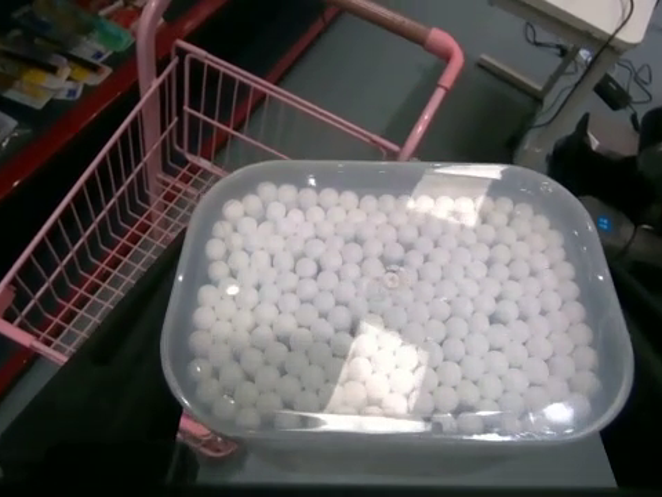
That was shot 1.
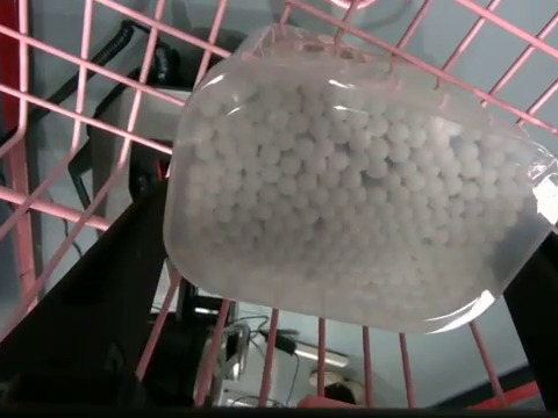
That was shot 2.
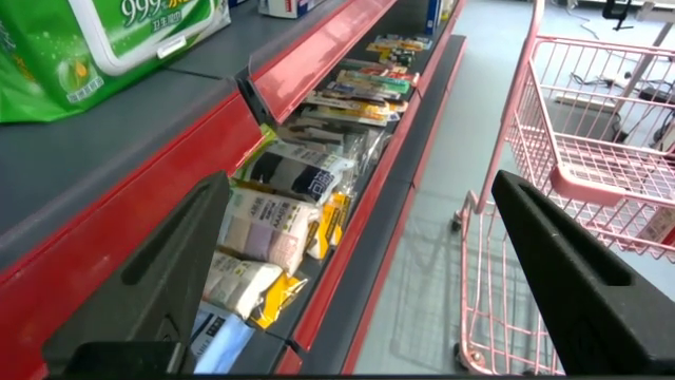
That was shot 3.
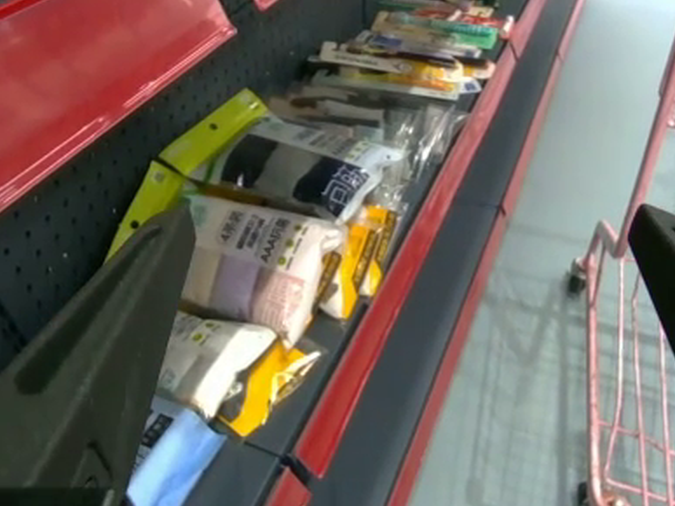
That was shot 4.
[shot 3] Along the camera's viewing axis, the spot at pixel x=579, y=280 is 0.08 m out.
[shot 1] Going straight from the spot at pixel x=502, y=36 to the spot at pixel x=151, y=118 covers 1.89 m.
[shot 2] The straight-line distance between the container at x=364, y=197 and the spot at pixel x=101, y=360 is 0.06 m.
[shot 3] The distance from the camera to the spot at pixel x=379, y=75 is 1.14 m.
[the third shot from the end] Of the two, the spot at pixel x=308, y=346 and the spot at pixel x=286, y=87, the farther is the spot at pixel x=308, y=346.
